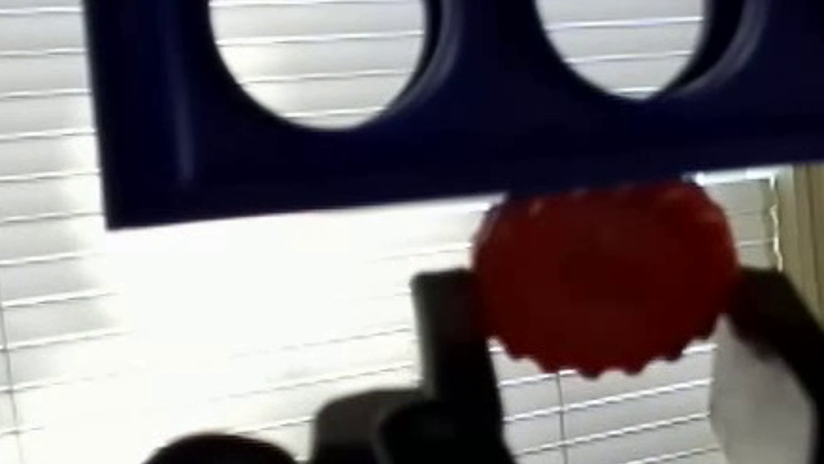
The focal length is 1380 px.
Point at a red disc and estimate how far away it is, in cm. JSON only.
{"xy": [606, 278], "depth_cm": 15.7}
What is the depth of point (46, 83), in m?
0.721
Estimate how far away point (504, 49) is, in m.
0.156
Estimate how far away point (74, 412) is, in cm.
72.3
